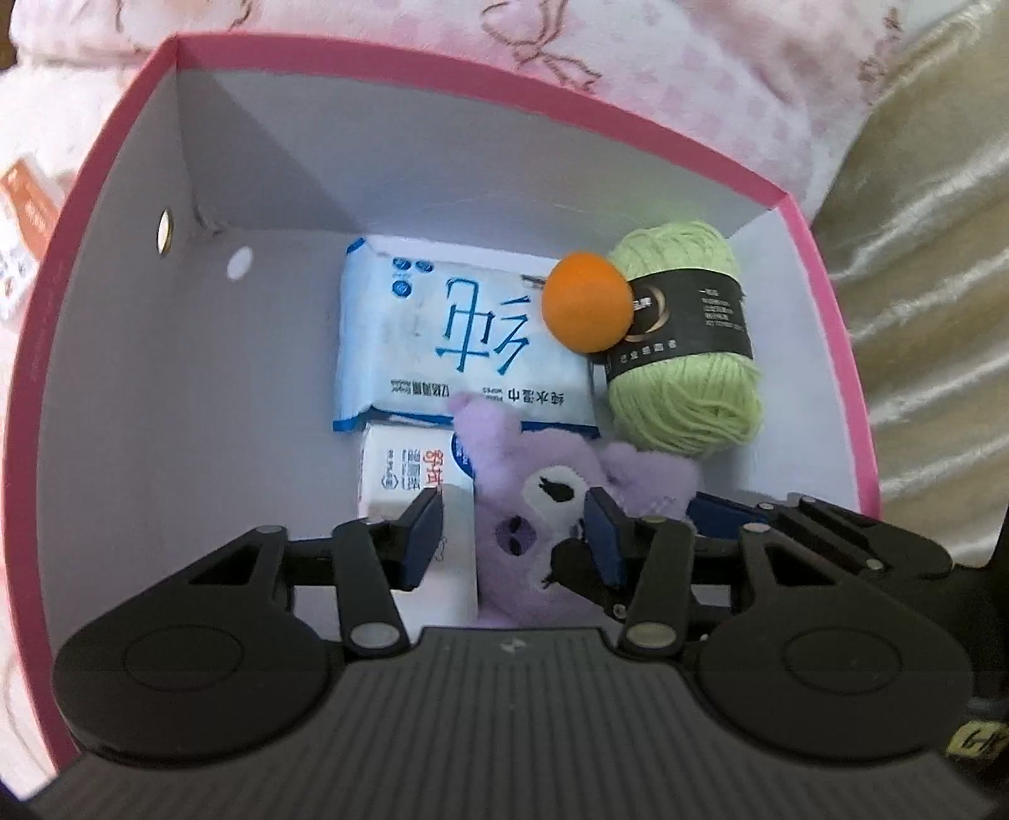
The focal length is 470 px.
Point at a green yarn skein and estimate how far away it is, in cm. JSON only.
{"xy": [688, 354], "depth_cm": 19.0}
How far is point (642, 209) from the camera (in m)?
0.212
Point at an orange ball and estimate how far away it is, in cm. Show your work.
Location: (587, 300)
Edge pixels: (556, 265), (616, 342)
Size in the image = sqrt((616 - 556)^2 + (342 - 265)^2) = 98 px
Real size: about 4.2 cm
Depth = focal length * real size / size in the image = 470 * 4.2 / 98 = 20.1 cm
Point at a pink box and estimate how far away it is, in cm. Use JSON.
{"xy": [158, 379], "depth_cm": 14.3}
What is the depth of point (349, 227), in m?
0.205
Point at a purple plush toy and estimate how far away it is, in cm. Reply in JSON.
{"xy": [492, 442], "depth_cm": 17.1}
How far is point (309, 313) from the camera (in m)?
0.192
